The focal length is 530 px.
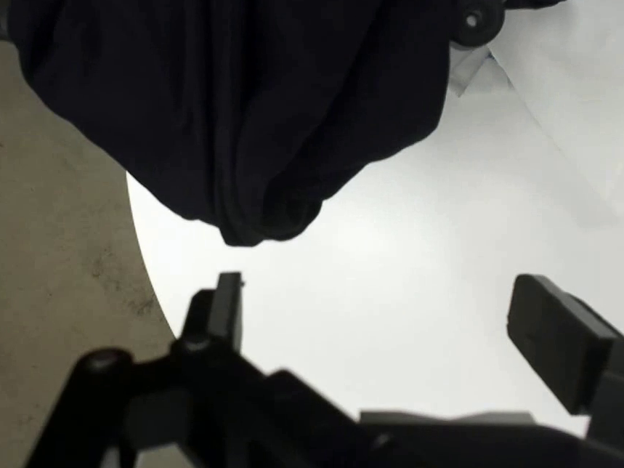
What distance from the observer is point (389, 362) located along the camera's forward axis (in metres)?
0.570

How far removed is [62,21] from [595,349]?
0.270 meters

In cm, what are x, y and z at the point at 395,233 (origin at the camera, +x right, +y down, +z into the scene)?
(8.1, 0.0, 53.2)

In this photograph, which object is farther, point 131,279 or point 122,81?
point 131,279

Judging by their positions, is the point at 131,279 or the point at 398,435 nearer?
the point at 398,435

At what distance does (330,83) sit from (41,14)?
168mm

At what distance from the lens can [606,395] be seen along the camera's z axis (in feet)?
0.331

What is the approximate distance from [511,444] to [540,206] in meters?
0.439

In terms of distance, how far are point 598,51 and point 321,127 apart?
10.87 inches

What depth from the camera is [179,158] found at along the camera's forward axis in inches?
8.74

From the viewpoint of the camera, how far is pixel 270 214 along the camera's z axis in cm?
22.0

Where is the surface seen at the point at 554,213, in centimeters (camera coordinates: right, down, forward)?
(21.6, -1.9, 49.4)

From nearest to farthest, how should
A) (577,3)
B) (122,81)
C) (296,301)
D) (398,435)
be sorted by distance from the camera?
(398,435) < (122,81) < (577,3) < (296,301)

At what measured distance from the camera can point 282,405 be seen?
0.296 feet

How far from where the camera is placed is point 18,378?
5.052 ft

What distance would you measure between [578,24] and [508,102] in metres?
0.095

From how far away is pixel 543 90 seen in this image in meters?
0.410

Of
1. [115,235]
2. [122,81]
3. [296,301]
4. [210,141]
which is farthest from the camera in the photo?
[115,235]

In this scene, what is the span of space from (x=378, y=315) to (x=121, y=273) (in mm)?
1028

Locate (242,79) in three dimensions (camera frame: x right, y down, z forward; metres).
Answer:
(-0.026, -0.057, 0.194)

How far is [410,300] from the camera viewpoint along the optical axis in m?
0.548

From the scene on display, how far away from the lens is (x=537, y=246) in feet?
1.660
